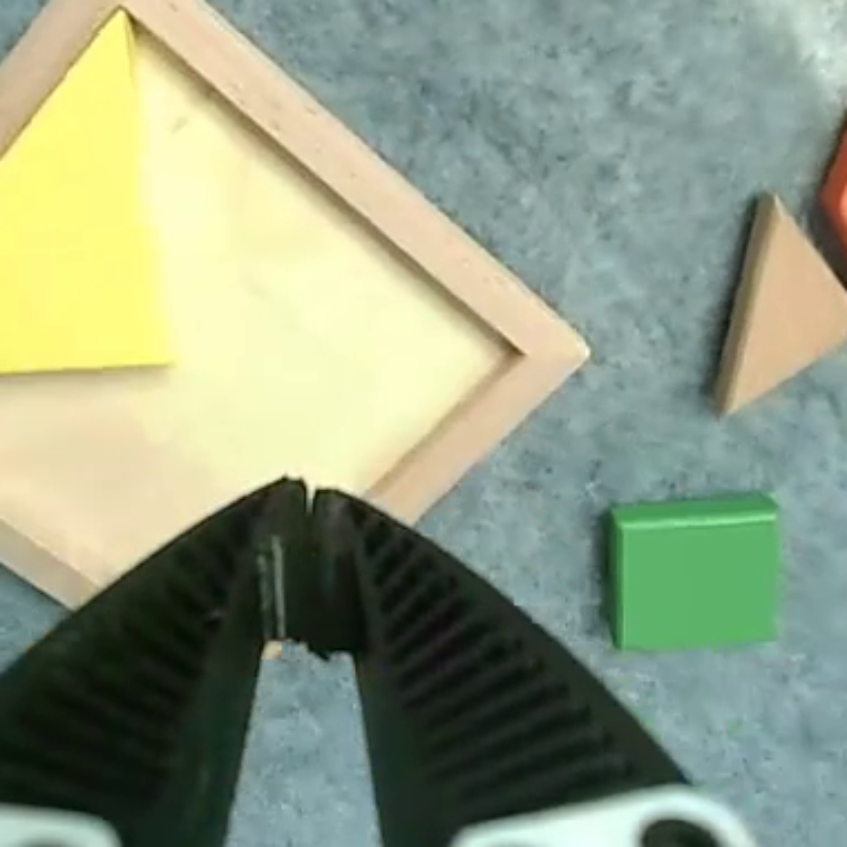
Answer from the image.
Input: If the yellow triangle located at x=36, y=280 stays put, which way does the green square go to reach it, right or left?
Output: left
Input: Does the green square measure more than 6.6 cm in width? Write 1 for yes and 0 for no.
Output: 0
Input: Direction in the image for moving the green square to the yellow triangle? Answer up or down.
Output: up
